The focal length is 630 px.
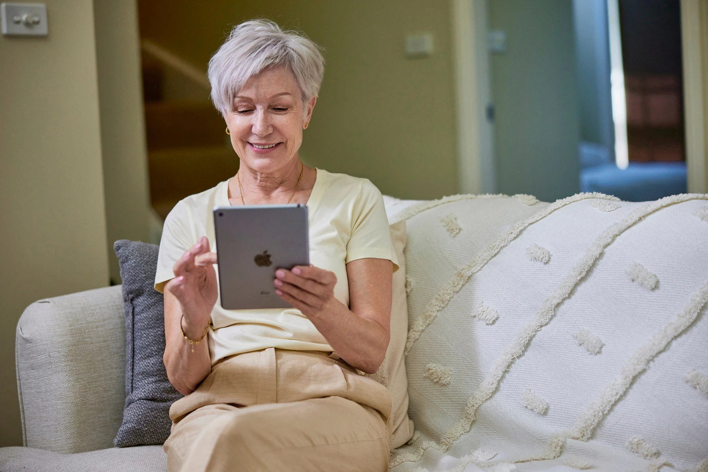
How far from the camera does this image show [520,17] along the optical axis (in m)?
3.80

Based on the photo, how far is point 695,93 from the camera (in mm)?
2820

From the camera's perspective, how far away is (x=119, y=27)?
2.44m

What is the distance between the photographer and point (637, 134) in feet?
14.7

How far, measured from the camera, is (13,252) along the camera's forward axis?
6.51ft

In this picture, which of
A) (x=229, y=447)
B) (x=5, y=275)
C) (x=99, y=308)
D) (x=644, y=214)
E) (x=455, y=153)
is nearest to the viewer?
(x=229, y=447)

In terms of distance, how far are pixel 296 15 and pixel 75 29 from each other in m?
2.23

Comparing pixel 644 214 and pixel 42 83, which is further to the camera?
pixel 42 83

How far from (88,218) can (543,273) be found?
4.83 ft

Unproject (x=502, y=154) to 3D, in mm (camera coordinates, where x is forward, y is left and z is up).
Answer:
(3850, -902, 493)

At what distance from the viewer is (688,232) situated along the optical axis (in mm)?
1227

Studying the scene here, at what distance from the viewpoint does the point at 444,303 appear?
148cm

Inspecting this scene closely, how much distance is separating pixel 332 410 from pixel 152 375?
1.74 ft

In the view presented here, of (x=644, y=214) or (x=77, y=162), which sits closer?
(x=644, y=214)

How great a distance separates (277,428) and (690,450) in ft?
2.38

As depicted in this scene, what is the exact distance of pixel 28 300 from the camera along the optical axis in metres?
2.00

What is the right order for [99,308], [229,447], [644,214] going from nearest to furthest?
1. [229,447]
2. [644,214]
3. [99,308]

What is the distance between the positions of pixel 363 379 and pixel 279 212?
0.43m

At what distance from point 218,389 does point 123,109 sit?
1.59 metres

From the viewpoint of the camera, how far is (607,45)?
4.77m

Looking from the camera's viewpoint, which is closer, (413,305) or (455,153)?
(413,305)

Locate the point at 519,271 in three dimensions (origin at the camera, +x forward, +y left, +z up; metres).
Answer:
(1.40, -0.36, -0.08)

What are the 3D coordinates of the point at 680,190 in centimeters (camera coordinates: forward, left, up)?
(352, -181, 25)
